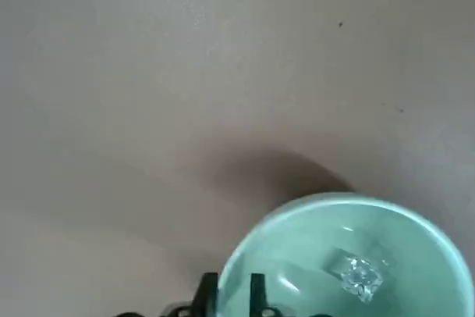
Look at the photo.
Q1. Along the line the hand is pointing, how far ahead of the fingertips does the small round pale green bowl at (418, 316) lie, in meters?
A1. Something like 0.009 meters.

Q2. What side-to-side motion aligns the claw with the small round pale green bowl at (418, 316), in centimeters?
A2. 10.0 centimeters to the right, approximately.

